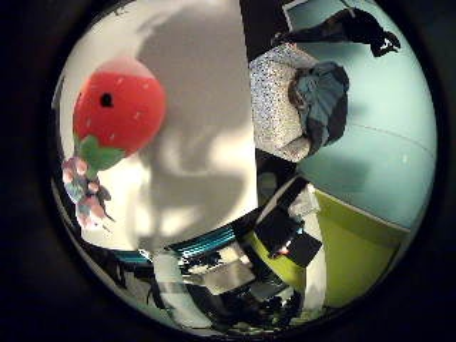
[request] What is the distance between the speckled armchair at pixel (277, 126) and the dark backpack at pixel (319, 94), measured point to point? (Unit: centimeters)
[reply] About 54.9 cm
